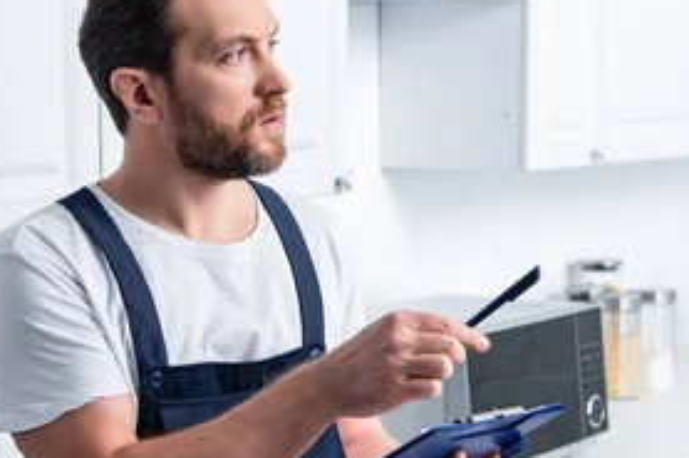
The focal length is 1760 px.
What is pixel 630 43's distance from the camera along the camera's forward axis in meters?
3.63

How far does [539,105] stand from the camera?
10.9ft

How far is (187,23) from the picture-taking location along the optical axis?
1.94 meters

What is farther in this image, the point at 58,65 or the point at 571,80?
the point at 571,80

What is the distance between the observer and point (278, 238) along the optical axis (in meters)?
2.06

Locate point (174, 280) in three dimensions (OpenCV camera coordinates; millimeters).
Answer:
(-187, 57, 1937)

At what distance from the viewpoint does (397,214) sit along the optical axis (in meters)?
3.53

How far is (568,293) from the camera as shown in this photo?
3.89 m

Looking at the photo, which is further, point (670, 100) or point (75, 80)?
point (670, 100)

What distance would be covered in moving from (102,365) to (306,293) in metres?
0.31

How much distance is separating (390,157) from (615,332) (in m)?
0.71

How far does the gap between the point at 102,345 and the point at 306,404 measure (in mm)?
258

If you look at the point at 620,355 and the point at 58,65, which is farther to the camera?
the point at 620,355

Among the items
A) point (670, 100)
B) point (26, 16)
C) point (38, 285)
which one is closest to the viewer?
point (38, 285)

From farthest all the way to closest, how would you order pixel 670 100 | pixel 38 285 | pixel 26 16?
pixel 670 100, pixel 26 16, pixel 38 285

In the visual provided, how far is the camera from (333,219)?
2.30 m

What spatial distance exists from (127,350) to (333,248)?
346 mm

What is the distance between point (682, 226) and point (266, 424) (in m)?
3.00

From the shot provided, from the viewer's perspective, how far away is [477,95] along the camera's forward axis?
132 inches

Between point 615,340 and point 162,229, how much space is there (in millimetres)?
1997

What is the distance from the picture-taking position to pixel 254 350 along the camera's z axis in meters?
1.97

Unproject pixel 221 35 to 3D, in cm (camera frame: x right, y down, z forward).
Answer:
(-14, -21, 195)

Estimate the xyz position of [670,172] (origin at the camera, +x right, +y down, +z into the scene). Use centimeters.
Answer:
(82, -14, 447)
